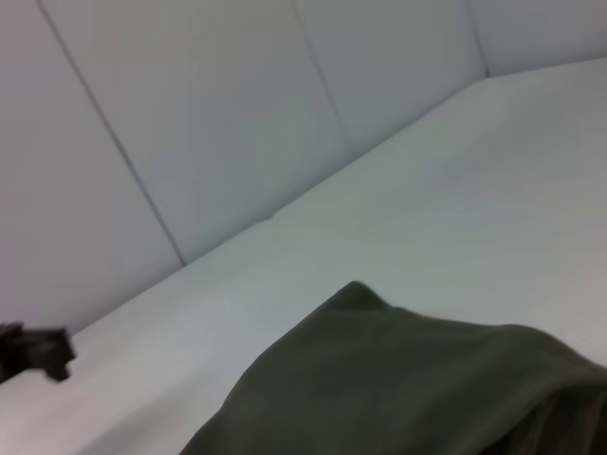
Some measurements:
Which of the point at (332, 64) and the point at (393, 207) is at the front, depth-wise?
the point at (393, 207)
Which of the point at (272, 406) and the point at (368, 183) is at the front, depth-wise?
the point at (272, 406)
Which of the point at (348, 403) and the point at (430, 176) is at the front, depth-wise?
the point at (348, 403)
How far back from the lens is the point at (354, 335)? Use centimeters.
approx. 51.3 centimeters
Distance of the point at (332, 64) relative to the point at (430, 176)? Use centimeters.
approx. 34.2 centimeters
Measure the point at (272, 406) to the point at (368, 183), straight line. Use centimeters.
approx. 51.6 centimeters
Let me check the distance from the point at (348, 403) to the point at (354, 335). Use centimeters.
approx. 8.5 centimeters
